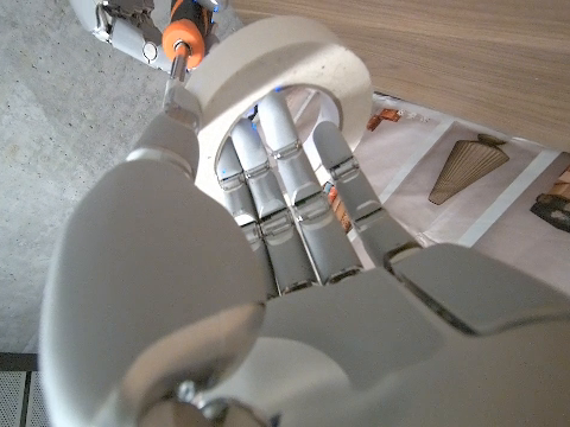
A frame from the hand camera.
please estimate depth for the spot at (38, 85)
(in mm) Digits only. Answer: 658
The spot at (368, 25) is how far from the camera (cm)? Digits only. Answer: 51.2
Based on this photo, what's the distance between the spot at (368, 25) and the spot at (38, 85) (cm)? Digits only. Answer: 84.5
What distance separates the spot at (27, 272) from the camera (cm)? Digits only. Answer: 85.7
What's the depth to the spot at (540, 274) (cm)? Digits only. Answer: 37.7
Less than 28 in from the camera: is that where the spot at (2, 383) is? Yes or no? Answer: No
